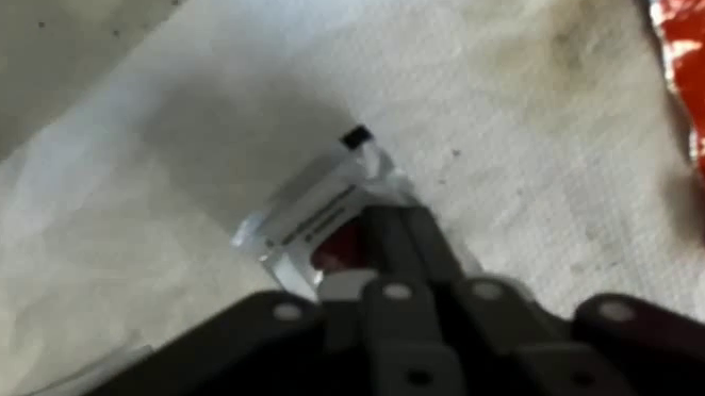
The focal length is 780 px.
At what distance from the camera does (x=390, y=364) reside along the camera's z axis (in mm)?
101

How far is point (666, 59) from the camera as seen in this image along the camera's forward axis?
156mm

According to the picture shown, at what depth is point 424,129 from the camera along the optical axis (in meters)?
0.17

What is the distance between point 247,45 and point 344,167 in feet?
0.11

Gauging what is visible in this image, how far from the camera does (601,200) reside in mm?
168

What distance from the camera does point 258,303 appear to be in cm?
12.0

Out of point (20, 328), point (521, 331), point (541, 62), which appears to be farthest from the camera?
point (20, 328)

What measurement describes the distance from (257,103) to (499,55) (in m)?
0.05

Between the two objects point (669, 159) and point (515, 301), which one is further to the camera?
point (669, 159)

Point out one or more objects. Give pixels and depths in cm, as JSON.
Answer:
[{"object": "napkin", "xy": [396, 35], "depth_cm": 15.9}, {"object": "white sachet", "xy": [298, 226], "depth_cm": 17.1}]

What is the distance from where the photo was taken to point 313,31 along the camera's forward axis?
0.16m

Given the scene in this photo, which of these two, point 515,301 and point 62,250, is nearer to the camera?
point 515,301

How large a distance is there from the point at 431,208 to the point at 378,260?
0.094ft

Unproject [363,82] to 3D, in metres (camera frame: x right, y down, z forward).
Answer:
(0.002, -0.024, 0.162)

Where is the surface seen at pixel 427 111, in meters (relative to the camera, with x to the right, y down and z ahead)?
(0.015, -0.018, 0.164)

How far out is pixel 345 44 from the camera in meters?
0.16

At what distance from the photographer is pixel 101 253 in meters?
0.18

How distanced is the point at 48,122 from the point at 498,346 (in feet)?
0.37
